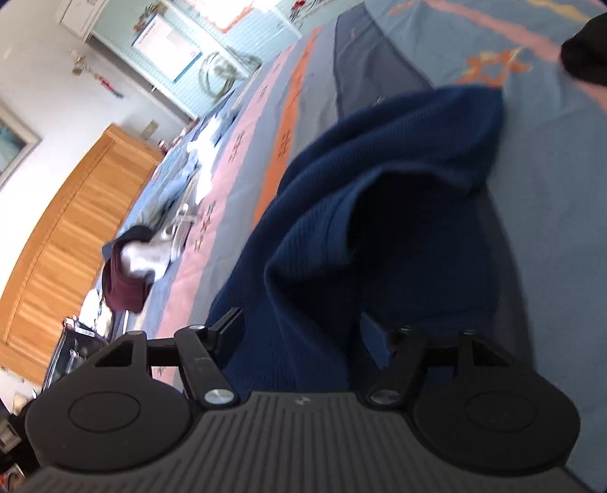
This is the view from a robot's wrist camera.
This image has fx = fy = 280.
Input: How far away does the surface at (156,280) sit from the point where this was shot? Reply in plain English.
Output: Seen from the camera, the surface at (156,280) lies at a depth of 52 centimetres.
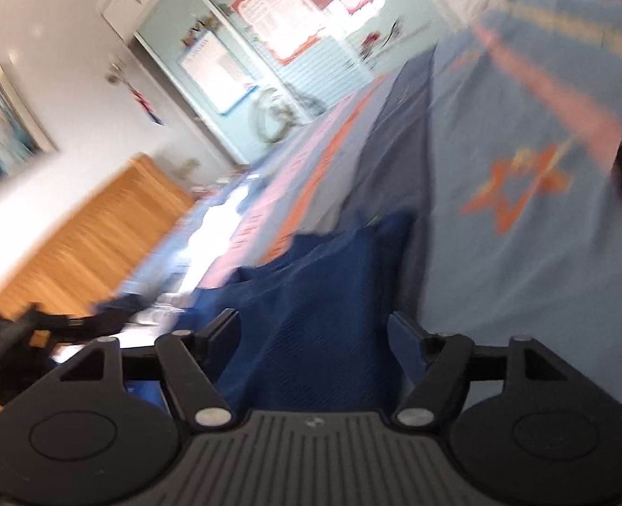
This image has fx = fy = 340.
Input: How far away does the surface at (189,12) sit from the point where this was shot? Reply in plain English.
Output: Seen from the camera, the surface at (189,12) lies at a depth of 204 centimetres.
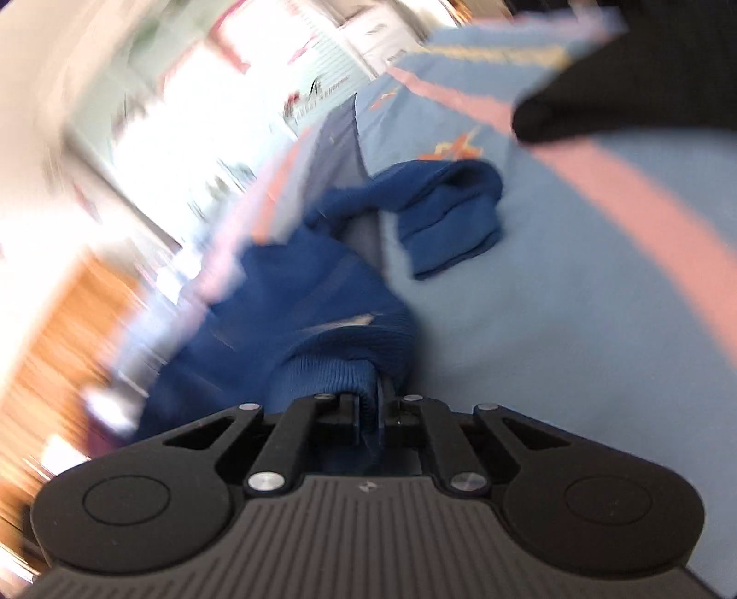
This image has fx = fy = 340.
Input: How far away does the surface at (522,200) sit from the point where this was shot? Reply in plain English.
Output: Seen from the camera, the surface at (522,200) lies at a depth of 22 centimetres.
